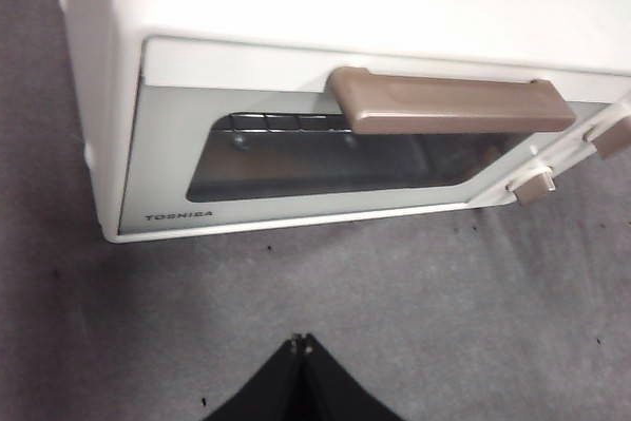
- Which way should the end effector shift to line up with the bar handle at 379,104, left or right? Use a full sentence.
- Measured against the claw, the bar handle at 379,104 lies right.
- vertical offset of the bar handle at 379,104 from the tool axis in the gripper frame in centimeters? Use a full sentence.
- In gripper coordinates, the vertical delta from the gripper's pointing axis to the bar handle at 379,104 is 5.9cm up.
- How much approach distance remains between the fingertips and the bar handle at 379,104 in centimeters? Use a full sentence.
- The forward offset of the bar handle at 379,104 from the gripper's fingertips along the tool axis is 9.8cm.
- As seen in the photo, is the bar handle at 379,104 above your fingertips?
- Yes.
